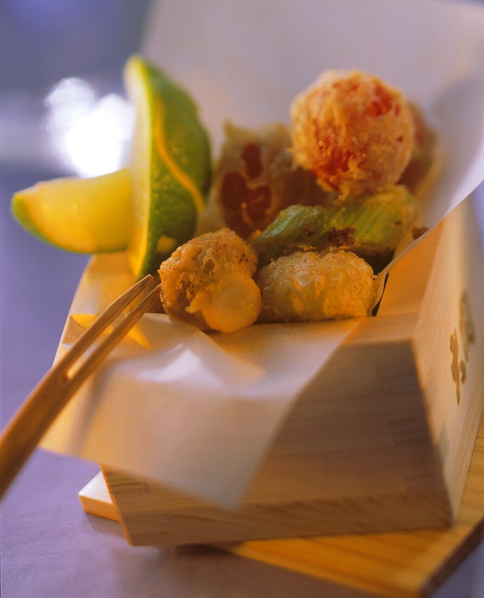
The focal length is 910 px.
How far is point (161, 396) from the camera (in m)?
0.192
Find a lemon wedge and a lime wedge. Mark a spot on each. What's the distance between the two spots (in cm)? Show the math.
Lemon wedge: at (79, 211), depth ≈ 26.1 cm
Lime wedge: at (164, 165), depth ≈ 25.5 cm
Difference in the image plane ≈ 2.8 cm
Depth difference = 26.1 - 25.5 = 0.6 cm
Straight-line distance = √(difference in the image plane² + depth difference²) = √(2.8² + 0.6²) = 2.9 cm
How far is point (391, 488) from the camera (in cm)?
20.8
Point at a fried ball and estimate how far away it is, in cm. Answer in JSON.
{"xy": [352, 131], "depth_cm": 24.0}
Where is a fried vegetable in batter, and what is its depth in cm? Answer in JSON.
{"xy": [340, 225], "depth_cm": 23.5}
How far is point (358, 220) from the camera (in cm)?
23.6
